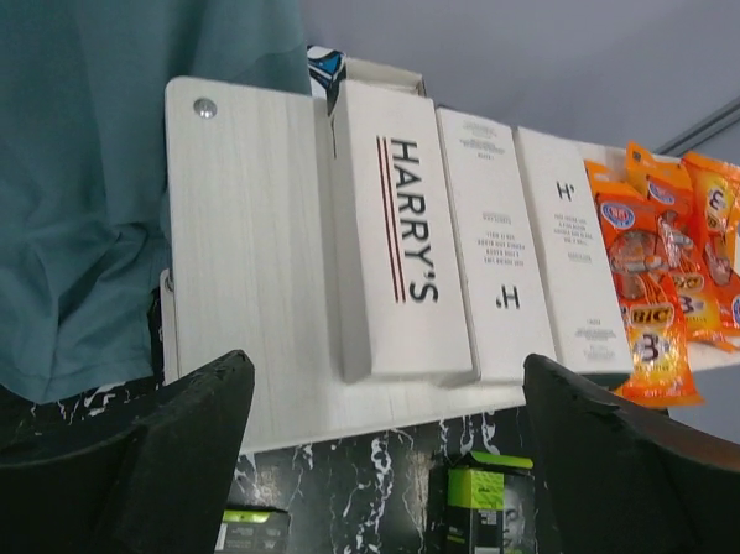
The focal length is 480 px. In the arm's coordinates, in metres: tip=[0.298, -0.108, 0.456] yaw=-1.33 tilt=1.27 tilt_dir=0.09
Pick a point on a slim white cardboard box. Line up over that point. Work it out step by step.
Slim white cardboard box: pixel (592, 349)
Spot straight below the gripper: (303, 406)
Gap right in the image: about 0.156 m
Gap up in the image: about 0.040 m
Image right, in the arm's axes = (cos(yaw), sin(yaw)) = (cos(-1.33), sin(-1.33)) = (0.238, -0.971)
Image up, in the arm's axes = (-sin(yaw), cos(yaw)) = (0.971, 0.238)
Move = gap right * image right + gap up * image up = 0.156 * (0.238, -0.971) + 0.040 * (0.971, 0.238) = (0.076, -0.142) m
New position = tip + move = (0.298, -0.108) + (0.076, -0.142) = (0.374, -0.250) m
Length of the move = sqrt(0.076^2 + (-0.142)^2) = 0.161 m
Lined up before moving (within 0.02 m)? 0.161 >= 0.02, so no
